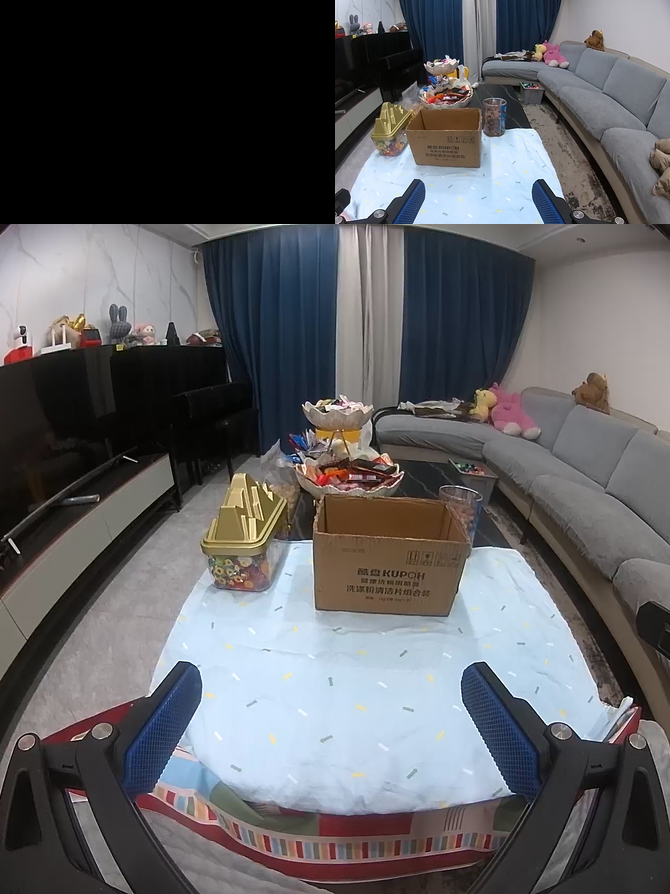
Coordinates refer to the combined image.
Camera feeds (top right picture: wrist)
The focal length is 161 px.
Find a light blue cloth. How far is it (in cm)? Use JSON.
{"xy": [461, 204], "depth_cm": 41.8}
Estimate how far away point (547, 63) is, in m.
2.128
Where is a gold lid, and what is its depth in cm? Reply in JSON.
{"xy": [391, 129], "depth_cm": 55.1}
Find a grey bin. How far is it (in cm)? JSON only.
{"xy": [531, 90], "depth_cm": 181.1}
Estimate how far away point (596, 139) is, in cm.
83.1
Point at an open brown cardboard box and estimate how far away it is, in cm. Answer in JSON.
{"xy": [447, 137], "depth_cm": 46.6}
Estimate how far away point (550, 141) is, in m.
1.284
